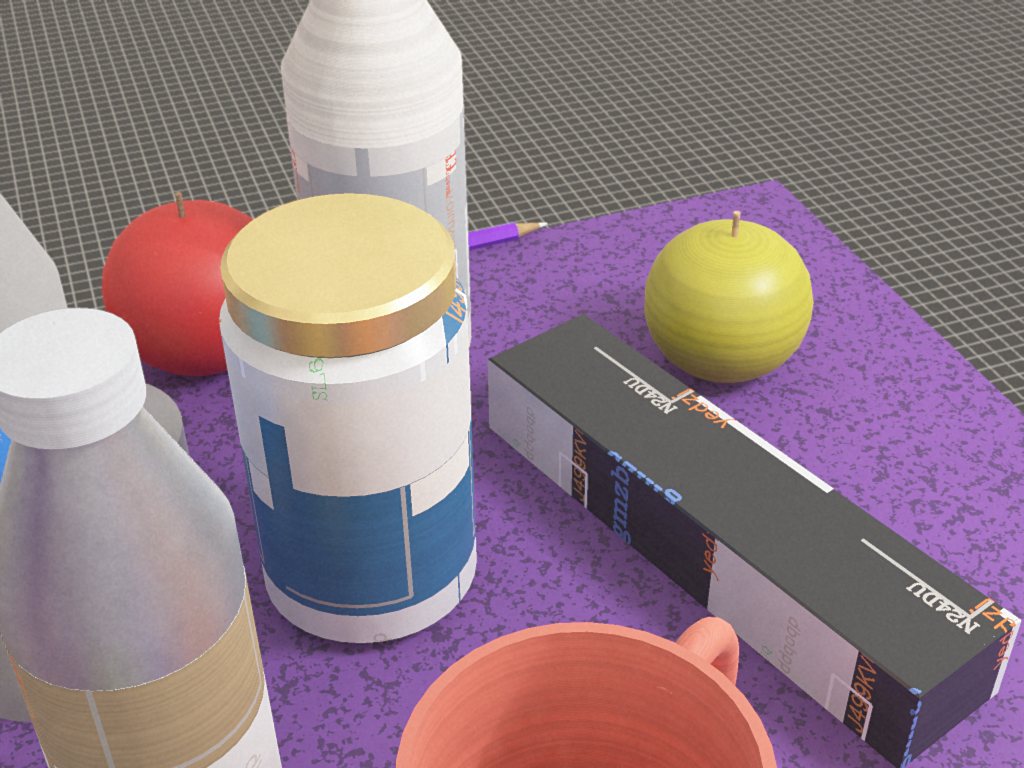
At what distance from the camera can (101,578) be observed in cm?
28.4

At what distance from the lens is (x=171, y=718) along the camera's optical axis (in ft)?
1.01

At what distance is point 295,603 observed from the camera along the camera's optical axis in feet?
1.43

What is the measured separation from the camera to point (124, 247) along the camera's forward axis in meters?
0.52

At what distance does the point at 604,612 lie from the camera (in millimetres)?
454

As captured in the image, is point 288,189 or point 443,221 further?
point 288,189

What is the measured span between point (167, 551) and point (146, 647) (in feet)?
0.07

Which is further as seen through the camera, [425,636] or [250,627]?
[425,636]

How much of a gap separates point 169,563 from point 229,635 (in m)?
0.03

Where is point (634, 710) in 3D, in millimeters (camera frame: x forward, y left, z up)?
(341, -30, -81)

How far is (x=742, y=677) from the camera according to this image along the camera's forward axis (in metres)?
0.43

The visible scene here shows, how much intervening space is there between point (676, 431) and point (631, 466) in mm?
25

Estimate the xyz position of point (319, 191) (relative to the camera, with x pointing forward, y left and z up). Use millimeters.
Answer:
(502, 71, 71)

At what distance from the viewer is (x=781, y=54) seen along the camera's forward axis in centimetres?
234.1

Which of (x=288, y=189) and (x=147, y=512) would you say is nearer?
(x=147, y=512)

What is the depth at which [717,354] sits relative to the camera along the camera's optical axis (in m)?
0.52

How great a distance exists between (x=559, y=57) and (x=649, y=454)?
1.97 meters
